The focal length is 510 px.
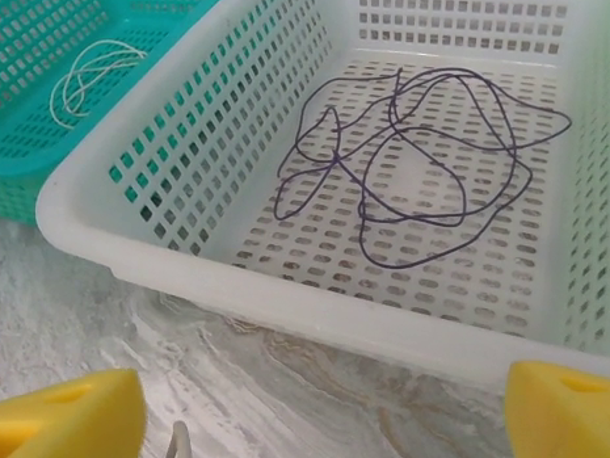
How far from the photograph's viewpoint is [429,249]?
29.7 cm

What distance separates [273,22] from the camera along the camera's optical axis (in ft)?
1.190

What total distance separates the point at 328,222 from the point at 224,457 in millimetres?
144

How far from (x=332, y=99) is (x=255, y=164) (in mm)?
100

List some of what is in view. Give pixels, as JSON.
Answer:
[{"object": "purple cable", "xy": [436, 164]}, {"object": "white cable", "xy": [93, 78]}, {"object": "white basket", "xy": [290, 281]}]

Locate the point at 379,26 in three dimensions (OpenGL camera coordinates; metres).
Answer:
(0.064, 0.173, -0.427)

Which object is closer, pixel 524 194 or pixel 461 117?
pixel 524 194

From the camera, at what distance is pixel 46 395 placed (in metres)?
0.082

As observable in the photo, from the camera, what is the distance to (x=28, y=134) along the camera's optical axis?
44.2 centimetres

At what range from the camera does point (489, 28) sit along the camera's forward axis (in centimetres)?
39.3

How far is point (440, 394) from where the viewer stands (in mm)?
251

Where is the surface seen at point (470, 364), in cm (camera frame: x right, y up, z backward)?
(4.8, -3.9, -15.0)

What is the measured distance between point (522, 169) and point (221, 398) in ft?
0.754

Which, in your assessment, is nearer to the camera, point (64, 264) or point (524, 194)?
point (524, 194)

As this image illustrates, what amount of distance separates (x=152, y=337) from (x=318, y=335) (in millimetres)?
161

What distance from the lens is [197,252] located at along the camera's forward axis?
306 mm

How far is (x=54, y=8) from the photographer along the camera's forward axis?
493 millimetres
